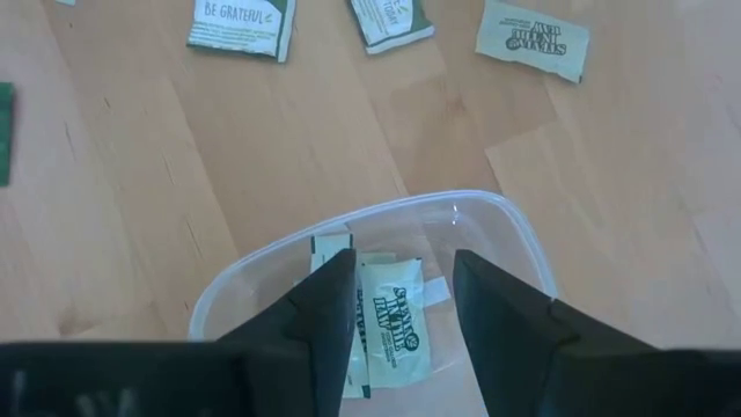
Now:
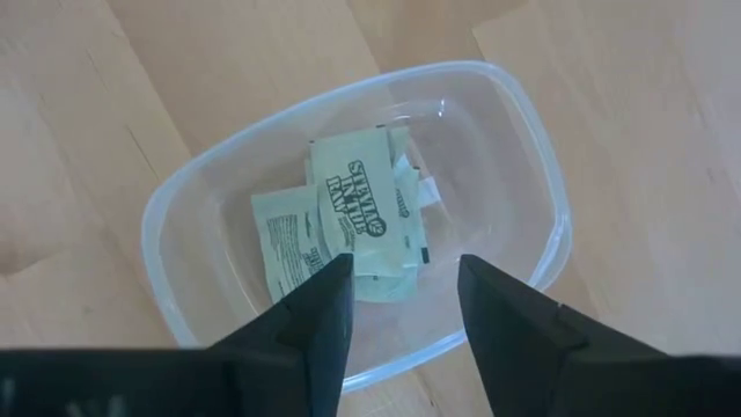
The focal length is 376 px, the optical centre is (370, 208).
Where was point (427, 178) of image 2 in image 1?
[438, 278]
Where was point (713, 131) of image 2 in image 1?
[712, 251]
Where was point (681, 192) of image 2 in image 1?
[683, 307]
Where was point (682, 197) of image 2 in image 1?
[685, 311]
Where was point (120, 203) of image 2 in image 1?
[170, 281]
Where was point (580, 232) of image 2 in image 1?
hidden
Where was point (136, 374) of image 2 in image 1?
on the gripper
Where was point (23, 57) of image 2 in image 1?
[114, 156]
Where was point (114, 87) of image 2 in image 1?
[179, 183]
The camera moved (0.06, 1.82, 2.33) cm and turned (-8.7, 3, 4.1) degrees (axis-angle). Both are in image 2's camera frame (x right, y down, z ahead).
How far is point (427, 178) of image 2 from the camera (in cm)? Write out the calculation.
Match in image 1: (438, 278)
Lens distortion: small
With the camera's turn undone = (438, 278) rotated by (8.7, -3, -4.1) degrees = (420, 216)
Parallax in y = 216 - 178 = 38 px
Pixels from centre = 216 - 208 = 8 px
Depth = (focal length × move down - pixels from centre × move ahead) / parallax = (376 × 1.82 - 8 × 2.33) / 38 = (684.32 - 18.64) / 38 = 665.68 / 38 = 17.5 cm
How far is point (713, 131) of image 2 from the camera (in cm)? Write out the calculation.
Match in image 1: (712, 251)
Lens distortion: small
With the camera's turn undone = (712, 251) rotated by (8.7, -3, -4.1) degrees = (677, 170)
Parallax in y = 170 - 131 = 39 px
Pixels from centre = 170 - 208 = -38 px
Depth = (focal length × move down - pixels from centre × move ahead) / parallax = (376 × 1.82 - (-38) × 2.33) / 39 = (684.32 - (-88.54)) / 39 = 772.86 / 39 = 19.8 cm
